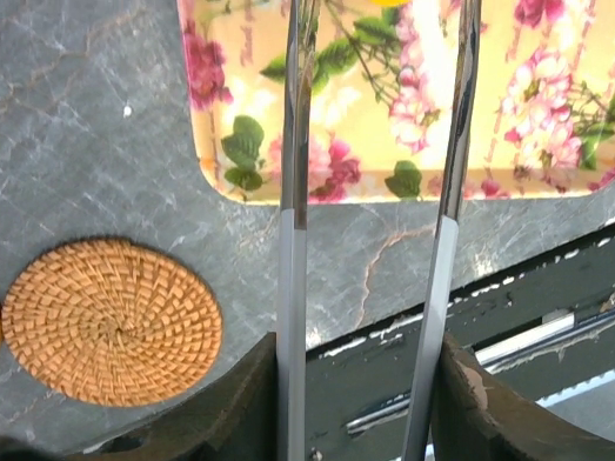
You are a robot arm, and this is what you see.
With the gripper camera view in mind, would the woven coaster at <112, 315> be wider than 4.6 cm? Return a boolean.
true

Compared to the tray at <573, 45>, does the woven coaster at <112, 315> lie to the left or the right in this wrist-camera image?
left

The tray at <573, 45> is the goal: which vertical direction on screen gets the woven coaster at <112, 315> there?
up

